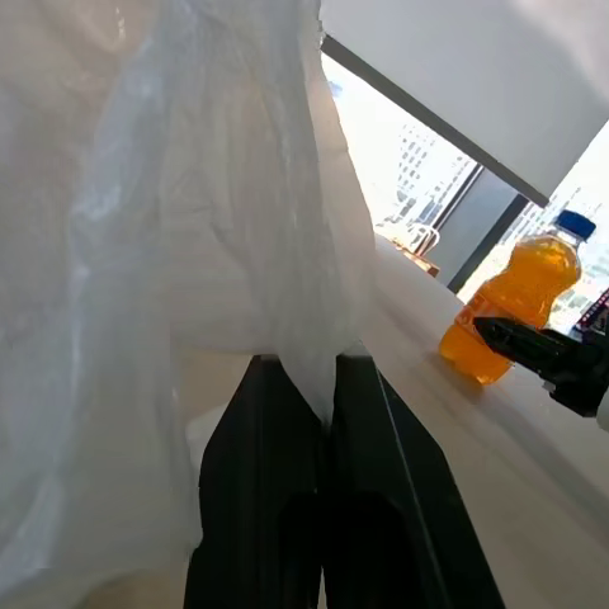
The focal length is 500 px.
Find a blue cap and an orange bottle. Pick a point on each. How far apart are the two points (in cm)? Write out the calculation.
Blue cap: at (579, 225), depth ≈ 38.8 cm
Orange bottle: at (543, 267), depth ≈ 39.1 cm
Difference across the image ≈ 4.2 cm
Depth difference = 39.1 − 38.8 = 0.3 cm
Distance = √(difference across the image² + depth difference²) = √(4.2² + 0.3²) = 4.2 cm
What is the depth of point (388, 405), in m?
0.07
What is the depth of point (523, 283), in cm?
39.9
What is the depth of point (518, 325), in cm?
39.5
